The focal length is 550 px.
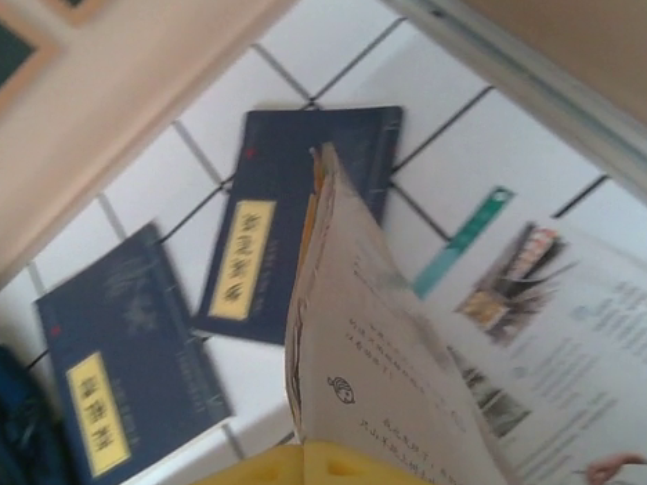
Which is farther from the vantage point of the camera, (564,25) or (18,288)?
(18,288)

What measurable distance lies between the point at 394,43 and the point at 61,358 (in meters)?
0.37

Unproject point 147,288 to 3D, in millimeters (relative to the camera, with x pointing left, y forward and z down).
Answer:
(143, 434, 37)

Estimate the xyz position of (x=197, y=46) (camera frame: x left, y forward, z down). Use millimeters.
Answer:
(115, 498, -178)

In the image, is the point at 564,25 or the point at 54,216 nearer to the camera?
the point at 564,25

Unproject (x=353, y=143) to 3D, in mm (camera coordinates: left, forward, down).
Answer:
(-21, 408, -73)

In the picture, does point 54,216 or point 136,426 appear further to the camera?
point 54,216

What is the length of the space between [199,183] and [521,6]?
0.893ft

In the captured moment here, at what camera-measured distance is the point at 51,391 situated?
1.459ft

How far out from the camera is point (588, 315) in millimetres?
313

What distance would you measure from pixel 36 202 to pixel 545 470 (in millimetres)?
478

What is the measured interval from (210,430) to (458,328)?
182 millimetres

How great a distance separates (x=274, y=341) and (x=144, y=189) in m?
0.20

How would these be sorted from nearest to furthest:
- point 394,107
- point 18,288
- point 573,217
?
point 573,217
point 394,107
point 18,288

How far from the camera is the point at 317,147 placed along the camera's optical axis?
41.7 centimetres

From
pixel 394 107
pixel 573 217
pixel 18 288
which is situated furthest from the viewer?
pixel 18 288

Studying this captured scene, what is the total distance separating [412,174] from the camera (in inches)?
15.19

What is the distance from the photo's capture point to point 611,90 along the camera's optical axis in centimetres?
34.0

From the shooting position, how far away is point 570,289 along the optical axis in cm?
32.1

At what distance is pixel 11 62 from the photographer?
1.382 feet

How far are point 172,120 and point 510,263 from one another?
0.33 meters

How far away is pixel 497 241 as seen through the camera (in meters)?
0.35

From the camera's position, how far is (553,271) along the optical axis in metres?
0.33
